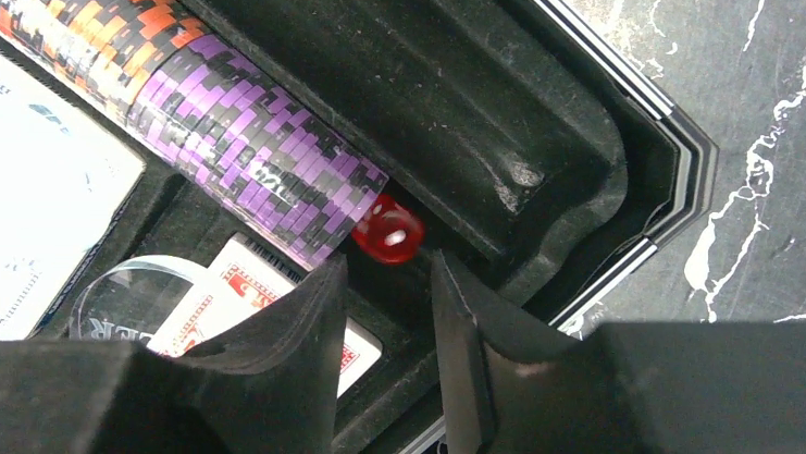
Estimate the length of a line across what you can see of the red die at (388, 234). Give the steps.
Physical size: about 2.0 cm
Opposite edges: (372, 257), (407, 210)
Size in the image = sqrt((407 - 372)^2 + (257 - 210)^2) = 59 px
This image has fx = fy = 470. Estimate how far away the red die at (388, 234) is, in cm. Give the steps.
Depth = focal length * physical size / size in the image = 470 * 2.0 / 59 = 15.9 cm
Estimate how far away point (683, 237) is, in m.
0.174
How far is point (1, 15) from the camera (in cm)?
12.1
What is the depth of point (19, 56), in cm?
14.5
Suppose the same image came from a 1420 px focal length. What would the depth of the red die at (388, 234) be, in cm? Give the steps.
Depth = focal length * physical size / size in the image = 1420 * 2.0 / 59 = 48.1 cm
